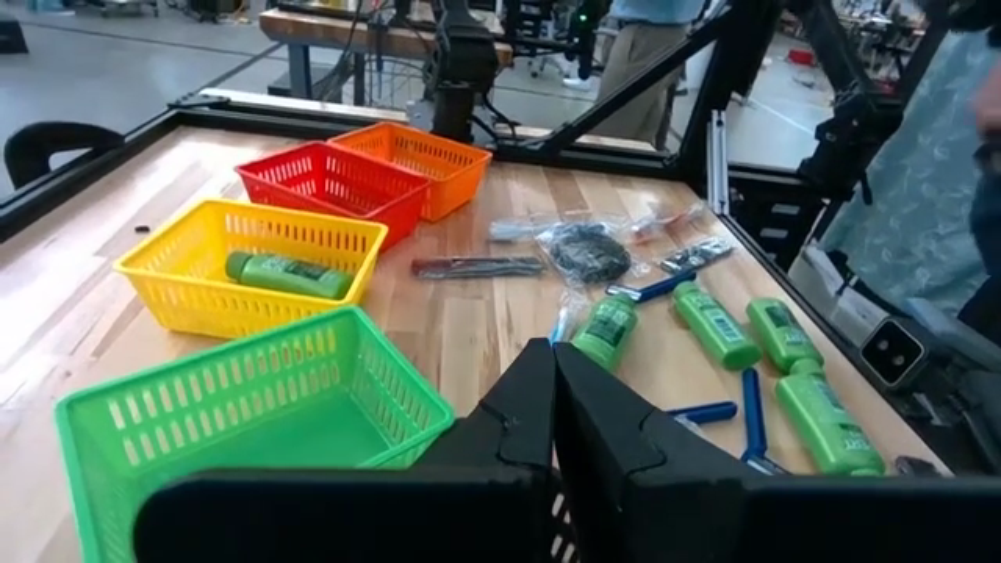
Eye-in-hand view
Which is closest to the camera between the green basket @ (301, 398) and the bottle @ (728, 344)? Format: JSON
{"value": "green basket"}
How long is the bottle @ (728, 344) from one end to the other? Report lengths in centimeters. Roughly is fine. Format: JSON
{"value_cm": 9}
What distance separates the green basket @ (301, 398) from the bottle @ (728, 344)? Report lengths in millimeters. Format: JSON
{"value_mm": 325}
